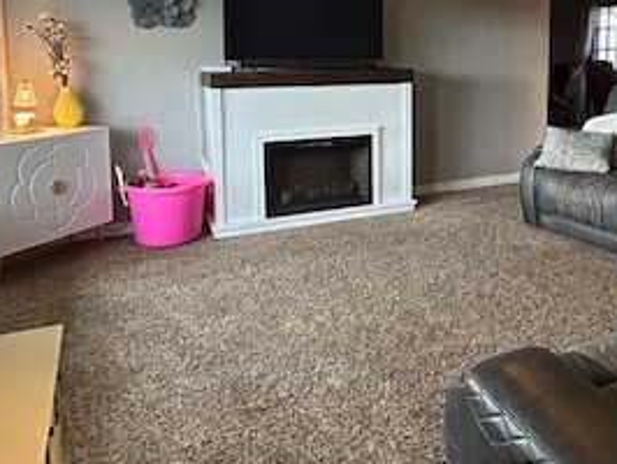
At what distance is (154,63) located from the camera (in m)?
4.16

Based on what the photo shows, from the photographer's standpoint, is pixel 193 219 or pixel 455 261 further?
pixel 193 219

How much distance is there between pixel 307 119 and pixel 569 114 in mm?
4272

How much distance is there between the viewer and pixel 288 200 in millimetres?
4378

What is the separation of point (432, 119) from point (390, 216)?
106 cm

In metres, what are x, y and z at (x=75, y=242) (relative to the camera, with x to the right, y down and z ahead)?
(-1.38, 0.01, 4.16)

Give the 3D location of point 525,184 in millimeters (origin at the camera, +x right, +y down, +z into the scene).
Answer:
(1473, -317, 3879)

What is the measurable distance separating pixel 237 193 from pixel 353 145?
35.2 inches

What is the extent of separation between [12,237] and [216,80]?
1384mm

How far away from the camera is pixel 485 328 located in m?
2.65

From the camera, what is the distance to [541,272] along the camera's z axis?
10.4 feet

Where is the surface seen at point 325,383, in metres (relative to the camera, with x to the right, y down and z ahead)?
(0.09, 0.53, 2.38)

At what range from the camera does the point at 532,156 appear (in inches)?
153

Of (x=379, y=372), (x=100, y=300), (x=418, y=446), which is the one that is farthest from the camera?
(x=100, y=300)

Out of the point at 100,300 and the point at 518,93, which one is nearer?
the point at 100,300

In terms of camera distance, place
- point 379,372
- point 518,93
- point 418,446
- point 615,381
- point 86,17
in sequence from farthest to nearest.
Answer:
point 518,93
point 86,17
point 379,372
point 418,446
point 615,381

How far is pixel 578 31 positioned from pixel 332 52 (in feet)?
15.0

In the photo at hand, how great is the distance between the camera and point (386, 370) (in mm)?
2418

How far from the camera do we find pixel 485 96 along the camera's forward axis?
197 inches

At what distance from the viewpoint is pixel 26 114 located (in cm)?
381

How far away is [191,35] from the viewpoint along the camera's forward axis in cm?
417

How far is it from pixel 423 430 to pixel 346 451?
0.84 feet
